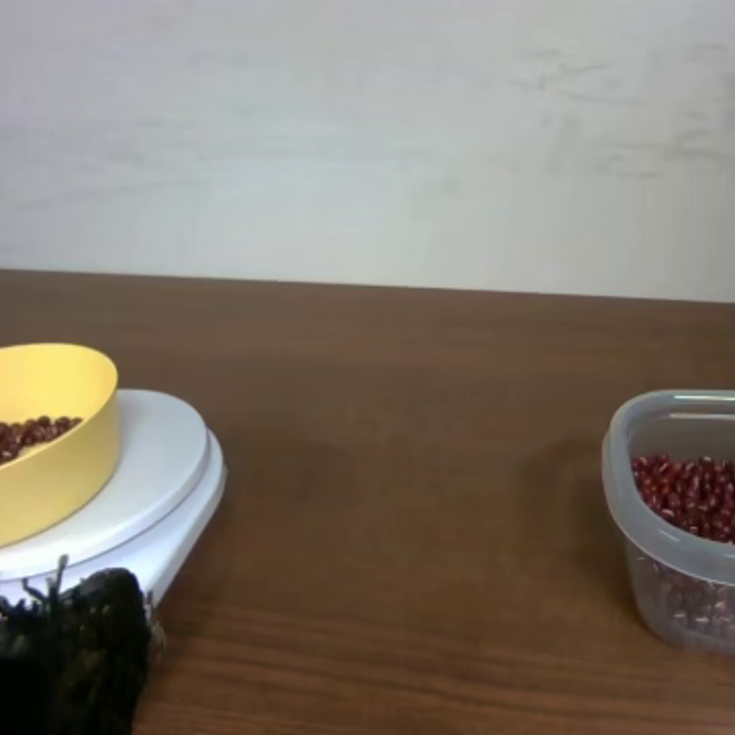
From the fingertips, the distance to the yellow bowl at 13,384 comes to 0.348 metres.
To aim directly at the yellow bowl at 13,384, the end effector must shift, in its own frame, down.
